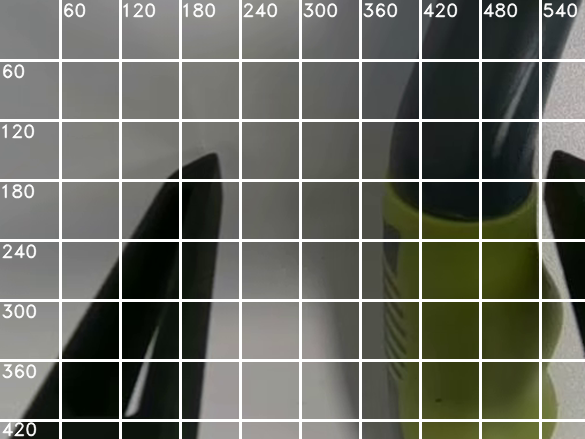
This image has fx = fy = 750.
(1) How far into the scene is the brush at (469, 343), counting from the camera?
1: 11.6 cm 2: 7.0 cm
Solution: 1
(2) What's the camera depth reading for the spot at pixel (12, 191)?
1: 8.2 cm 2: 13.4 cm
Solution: 2
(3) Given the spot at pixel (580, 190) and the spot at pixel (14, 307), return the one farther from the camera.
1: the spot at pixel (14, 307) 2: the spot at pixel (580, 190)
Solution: 1
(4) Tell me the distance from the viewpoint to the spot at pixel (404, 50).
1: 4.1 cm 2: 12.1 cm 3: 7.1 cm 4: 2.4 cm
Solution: 2
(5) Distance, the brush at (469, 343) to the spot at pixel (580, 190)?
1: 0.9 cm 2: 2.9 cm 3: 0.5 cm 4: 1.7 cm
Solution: 2
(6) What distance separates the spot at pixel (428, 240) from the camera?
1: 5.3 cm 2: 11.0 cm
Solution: 2
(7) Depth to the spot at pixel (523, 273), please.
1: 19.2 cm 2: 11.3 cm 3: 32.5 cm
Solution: 2
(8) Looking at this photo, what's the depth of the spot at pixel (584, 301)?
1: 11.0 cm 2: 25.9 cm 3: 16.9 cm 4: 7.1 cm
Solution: 1
